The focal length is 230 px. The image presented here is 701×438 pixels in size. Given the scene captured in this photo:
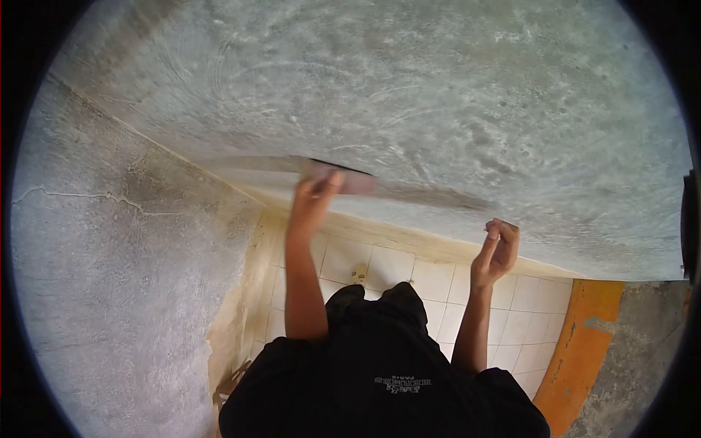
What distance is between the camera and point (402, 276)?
1481 millimetres

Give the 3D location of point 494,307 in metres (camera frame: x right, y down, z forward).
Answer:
(1.062, 0.613, 1.398)

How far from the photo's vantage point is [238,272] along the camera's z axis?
107.5cm

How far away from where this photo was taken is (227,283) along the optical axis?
974mm

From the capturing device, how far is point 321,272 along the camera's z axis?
1.47 m

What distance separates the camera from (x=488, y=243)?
0.957 ft

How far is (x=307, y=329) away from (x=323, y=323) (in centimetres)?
3.4

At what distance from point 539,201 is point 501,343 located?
1750mm

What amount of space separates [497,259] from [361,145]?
0.26 meters

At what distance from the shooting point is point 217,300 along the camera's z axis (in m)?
0.91

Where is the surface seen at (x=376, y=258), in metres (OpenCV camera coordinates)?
(0.135, 0.211, 1.493)

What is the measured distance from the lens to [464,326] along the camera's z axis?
377 mm

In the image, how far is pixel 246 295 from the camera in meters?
1.24

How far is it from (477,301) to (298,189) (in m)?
0.36

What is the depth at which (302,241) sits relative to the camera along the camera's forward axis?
36.5 centimetres

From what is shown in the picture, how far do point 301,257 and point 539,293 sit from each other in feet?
6.73

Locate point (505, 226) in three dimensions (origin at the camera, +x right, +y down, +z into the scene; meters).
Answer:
(0.212, -0.001, 0.268)

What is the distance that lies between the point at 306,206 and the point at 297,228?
0.04 meters
